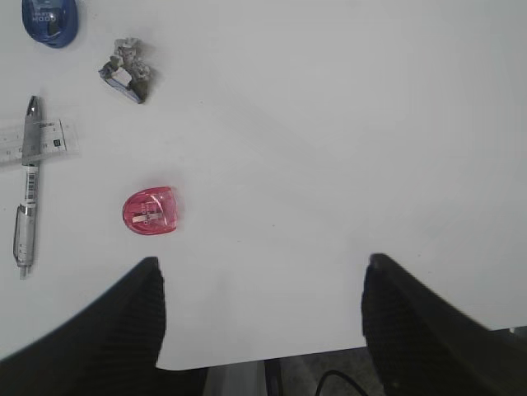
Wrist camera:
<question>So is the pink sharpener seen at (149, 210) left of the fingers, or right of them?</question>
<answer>left</answer>
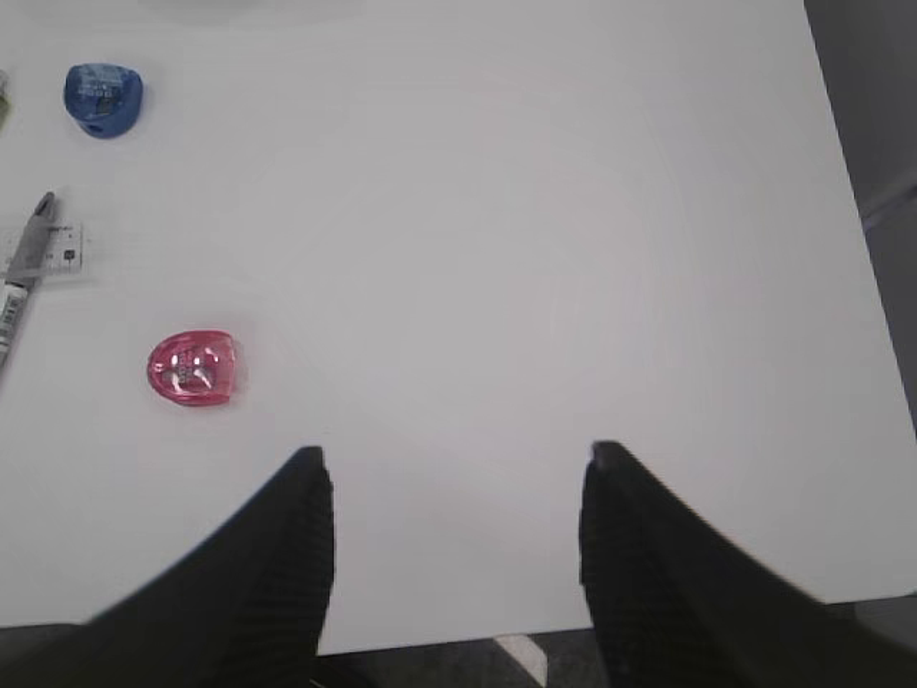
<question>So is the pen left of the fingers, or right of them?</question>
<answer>left</answer>
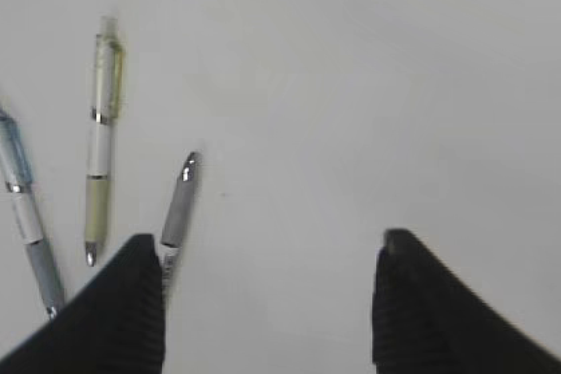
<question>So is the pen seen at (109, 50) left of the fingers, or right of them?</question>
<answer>left</answer>
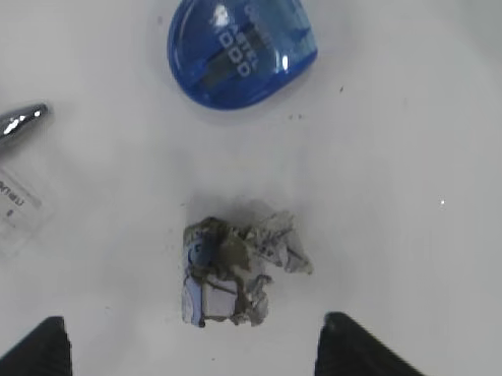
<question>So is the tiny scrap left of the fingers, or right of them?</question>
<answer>right</answer>
